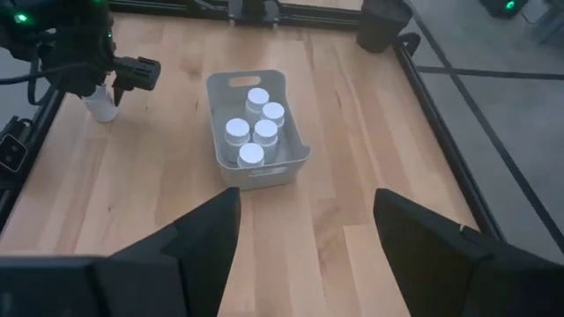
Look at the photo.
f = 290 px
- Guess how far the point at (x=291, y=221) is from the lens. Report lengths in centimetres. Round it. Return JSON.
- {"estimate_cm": 44}
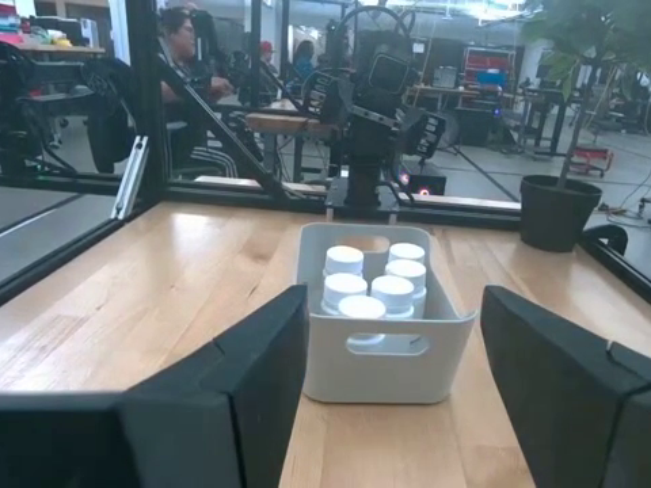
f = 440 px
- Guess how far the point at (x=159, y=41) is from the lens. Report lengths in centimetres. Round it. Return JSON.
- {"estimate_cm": 68}
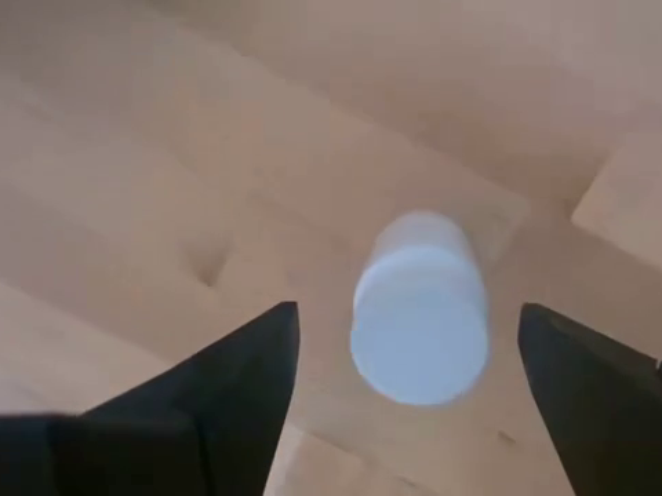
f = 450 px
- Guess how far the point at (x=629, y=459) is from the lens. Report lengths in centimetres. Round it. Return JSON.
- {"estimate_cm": 7}
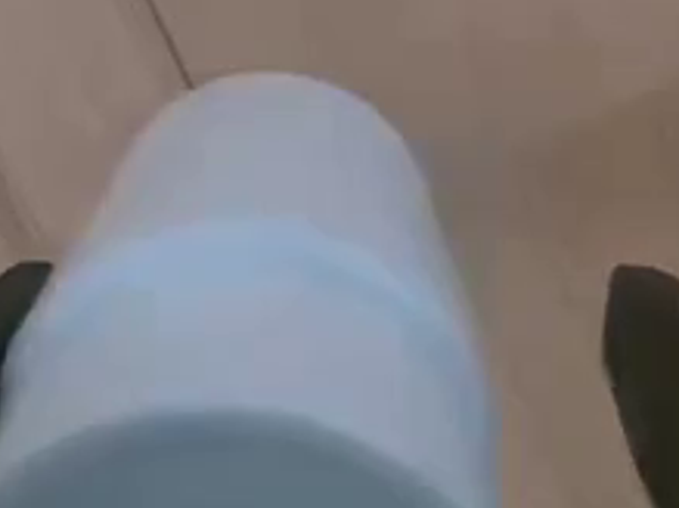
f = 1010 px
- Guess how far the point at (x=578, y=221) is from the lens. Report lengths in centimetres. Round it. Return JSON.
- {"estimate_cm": 13}
